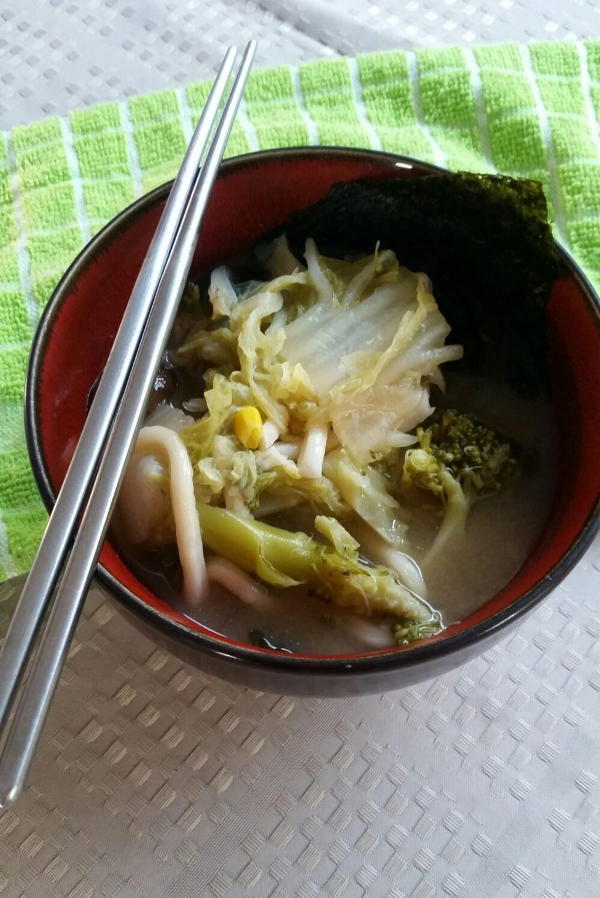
Q: What does the broccoli floret seen at (x=458, y=466) measure across? Round it. Tell me briefly.
A: The broccoli floret seen at (x=458, y=466) measures 1 inch across.
Q: Can you see whether the thick white noodle seen at (x=181, y=506) or the nori sheet seen at (x=457, y=258) is farther from the camera? Use a full sentence.
A: Between the thick white noodle seen at (x=181, y=506) and the nori sheet seen at (x=457, y=258), the object deeper in the scene is the nori sheet.
Q: Please report the distance between the lens and the broccoli floret seen at (x=458, y=466). Round it. Use a full sentence.
A: The broccoli floret seen at (x=458, y=466) appears at a camera distance of 11 inches.
